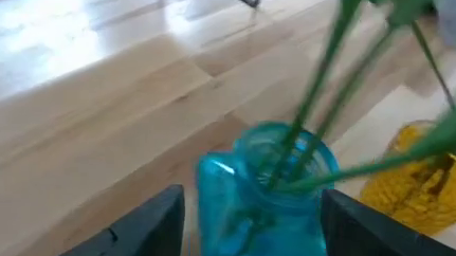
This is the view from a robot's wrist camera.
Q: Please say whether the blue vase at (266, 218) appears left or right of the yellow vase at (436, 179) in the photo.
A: Left.
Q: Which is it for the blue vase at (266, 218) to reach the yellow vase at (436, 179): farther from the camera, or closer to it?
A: Farther.
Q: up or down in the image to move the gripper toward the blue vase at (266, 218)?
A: Down.
